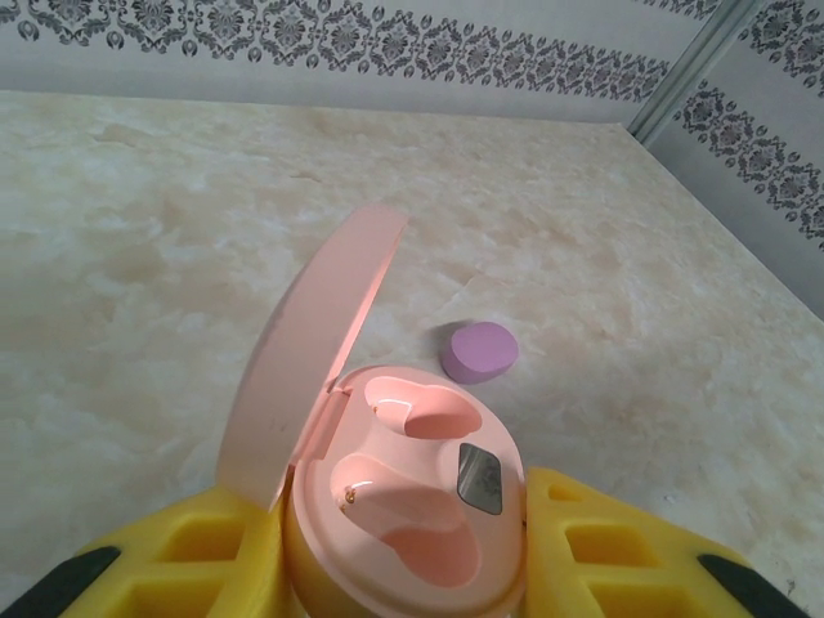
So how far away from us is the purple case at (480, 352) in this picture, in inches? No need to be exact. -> 15 in.
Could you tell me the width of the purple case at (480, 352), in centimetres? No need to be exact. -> 6 cm.
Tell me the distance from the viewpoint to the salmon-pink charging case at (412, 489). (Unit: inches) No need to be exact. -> 3 in.
